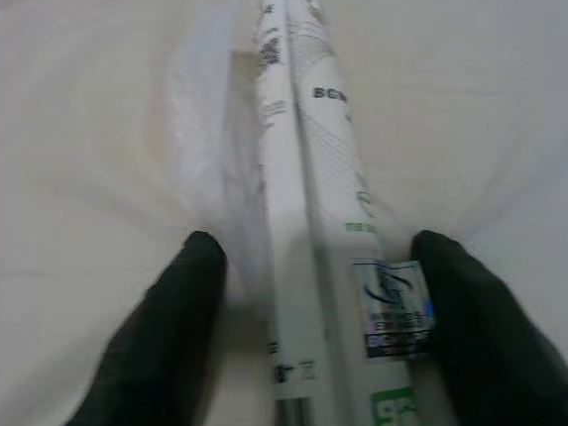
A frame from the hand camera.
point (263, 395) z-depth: 8.8 cm
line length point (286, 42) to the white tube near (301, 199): 5.0 cm
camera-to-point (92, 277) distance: 10.3 cm
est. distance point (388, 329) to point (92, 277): 7.4 cm
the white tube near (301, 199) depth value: 9.3 cm
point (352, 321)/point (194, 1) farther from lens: point (194, 1)
